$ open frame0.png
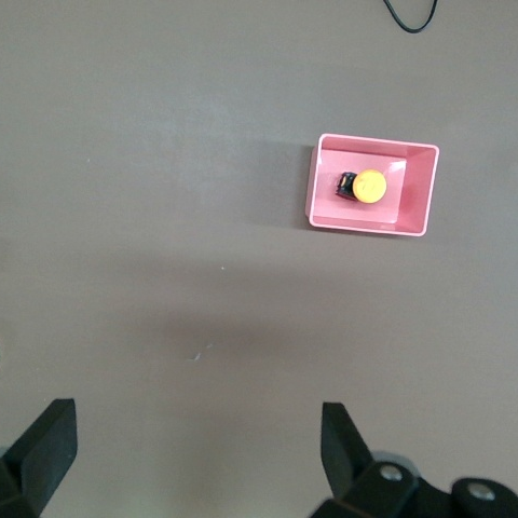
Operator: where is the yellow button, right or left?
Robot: Right.
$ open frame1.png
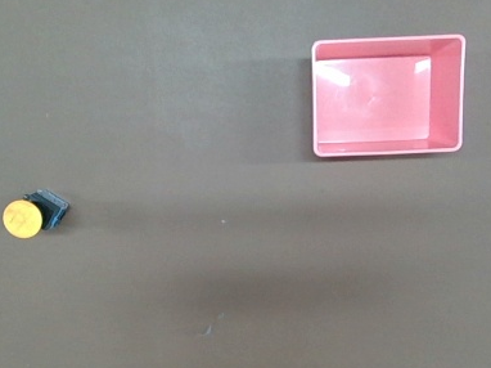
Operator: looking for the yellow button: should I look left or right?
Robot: Left.
